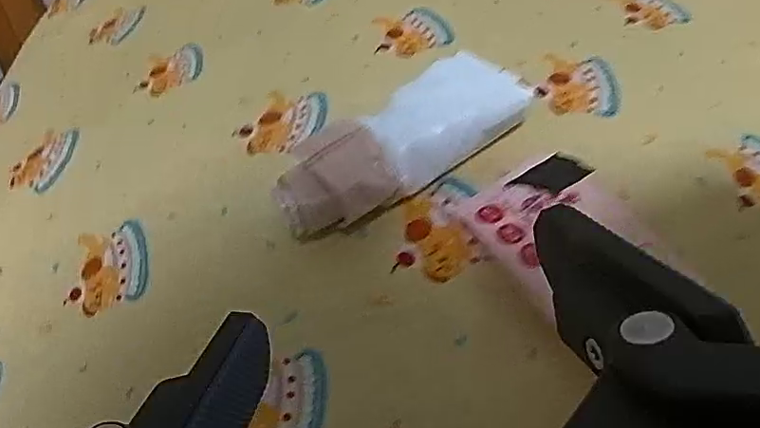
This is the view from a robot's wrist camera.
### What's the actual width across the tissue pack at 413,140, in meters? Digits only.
0.030

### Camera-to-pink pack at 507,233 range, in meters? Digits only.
0.171

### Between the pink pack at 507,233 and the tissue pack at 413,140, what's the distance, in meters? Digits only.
0.043

